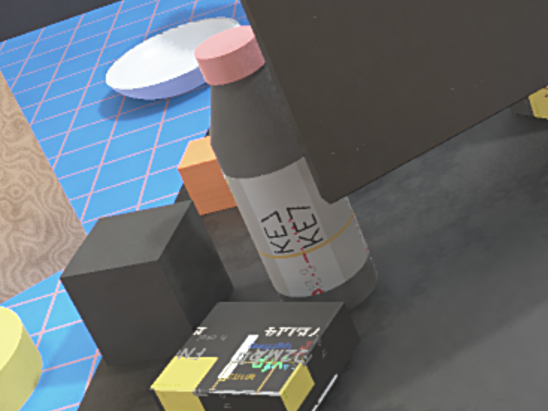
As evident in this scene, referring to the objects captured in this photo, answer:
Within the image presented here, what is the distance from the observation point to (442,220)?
664 mm

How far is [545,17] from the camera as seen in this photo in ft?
1.63

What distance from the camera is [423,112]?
0.49 meters

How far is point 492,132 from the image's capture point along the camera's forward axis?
2.384 ft

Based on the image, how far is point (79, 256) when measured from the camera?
65.2cm

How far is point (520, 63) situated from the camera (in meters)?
0.50

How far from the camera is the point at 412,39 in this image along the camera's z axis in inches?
18.86

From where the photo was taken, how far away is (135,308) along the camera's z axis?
0.64 metres
